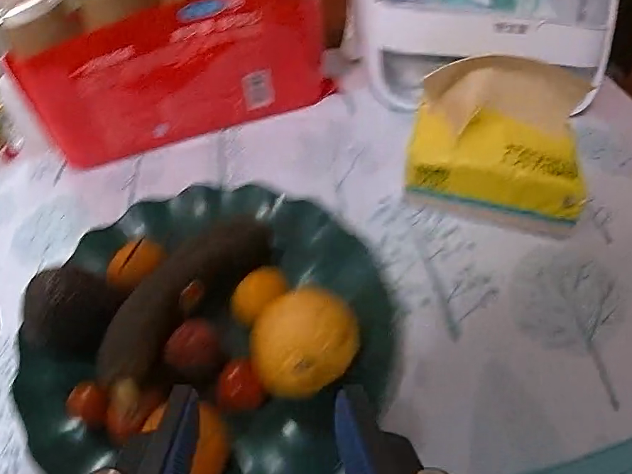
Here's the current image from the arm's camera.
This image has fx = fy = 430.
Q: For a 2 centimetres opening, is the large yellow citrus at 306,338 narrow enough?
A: No.
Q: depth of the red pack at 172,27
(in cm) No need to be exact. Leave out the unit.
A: 30
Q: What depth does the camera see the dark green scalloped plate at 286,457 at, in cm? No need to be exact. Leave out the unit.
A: 21
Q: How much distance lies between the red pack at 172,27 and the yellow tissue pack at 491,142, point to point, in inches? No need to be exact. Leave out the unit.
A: 10
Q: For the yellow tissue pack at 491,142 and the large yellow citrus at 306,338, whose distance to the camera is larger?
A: yellow tissue pack
